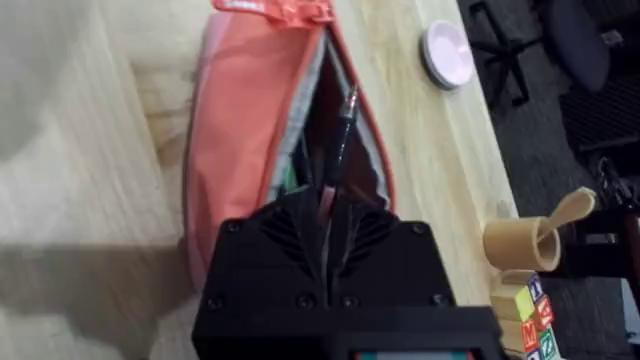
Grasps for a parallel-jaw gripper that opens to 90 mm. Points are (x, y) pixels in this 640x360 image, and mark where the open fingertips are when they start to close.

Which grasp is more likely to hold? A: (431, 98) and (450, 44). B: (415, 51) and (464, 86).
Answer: B

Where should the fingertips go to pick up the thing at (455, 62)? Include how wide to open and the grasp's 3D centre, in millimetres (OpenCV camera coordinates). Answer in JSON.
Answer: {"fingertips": [[426, 22], [456, 92]], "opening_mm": 90, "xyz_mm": [139, -139, 433]}

